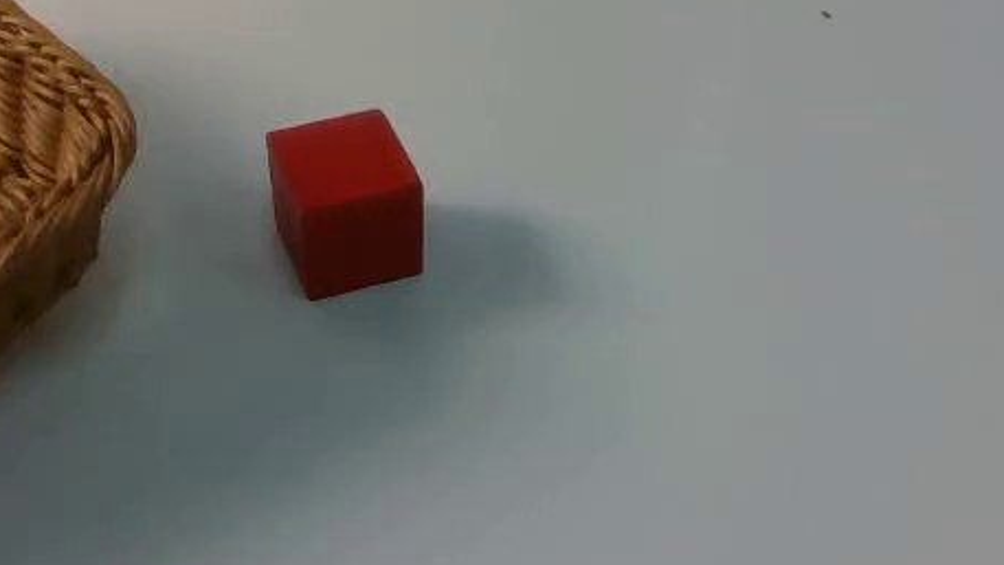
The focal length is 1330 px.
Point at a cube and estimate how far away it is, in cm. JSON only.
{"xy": [350, 194], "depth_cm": 50.3}
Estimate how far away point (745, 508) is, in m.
0.47
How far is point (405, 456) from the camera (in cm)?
48.3
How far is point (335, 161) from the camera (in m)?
0.52
